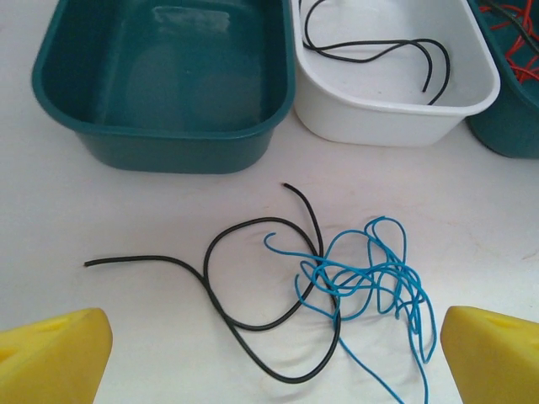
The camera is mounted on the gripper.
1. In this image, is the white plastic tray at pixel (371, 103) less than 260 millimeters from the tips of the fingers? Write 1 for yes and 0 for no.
1
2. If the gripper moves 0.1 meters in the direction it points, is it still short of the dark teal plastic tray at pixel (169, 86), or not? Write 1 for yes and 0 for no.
1
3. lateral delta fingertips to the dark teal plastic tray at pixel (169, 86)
0.091 meters left
